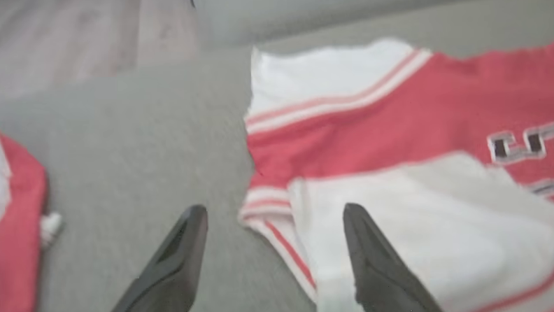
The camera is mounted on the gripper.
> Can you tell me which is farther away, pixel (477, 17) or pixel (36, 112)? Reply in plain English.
Pixel (477, 17) is farther.
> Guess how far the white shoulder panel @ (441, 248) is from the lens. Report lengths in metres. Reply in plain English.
Close to 0.143 m.
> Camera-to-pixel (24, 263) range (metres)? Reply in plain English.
Approximately 0.165 m.
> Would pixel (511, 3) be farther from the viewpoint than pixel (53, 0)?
no
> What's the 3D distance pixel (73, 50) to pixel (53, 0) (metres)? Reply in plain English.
Just about 0.884 m.
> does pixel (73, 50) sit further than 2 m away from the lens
no
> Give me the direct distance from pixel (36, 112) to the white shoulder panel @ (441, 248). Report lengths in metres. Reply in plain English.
That's roughly 0.340 m.
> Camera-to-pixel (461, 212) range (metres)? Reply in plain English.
Estimated at 0.161 m.
